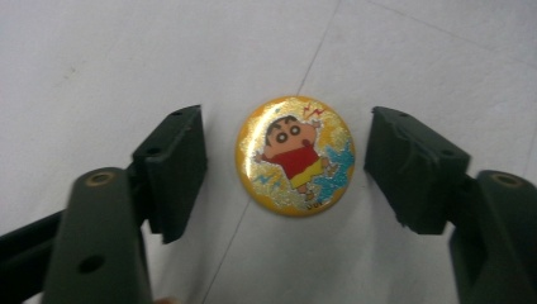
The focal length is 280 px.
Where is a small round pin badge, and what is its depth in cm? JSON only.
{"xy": [295, 146], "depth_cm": 9.9}
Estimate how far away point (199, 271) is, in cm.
9.7
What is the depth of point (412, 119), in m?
0.083
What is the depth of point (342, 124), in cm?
10.2
